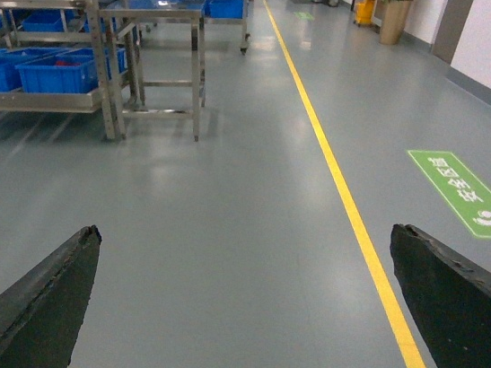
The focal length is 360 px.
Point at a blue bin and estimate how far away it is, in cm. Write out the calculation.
Pixel: (48, 74)
Opposite edges: (20, 73), (96, 73)
Apparent size = 96 − 20 = 76 px
Actual size ≈ 40.0 cm
Depth = focal length × actual size ÷ apparent size = 360 × 40.0 ÷ 76 = 189.5 cm
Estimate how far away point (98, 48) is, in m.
1.948
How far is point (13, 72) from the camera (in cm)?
206.4
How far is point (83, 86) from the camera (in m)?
2.012
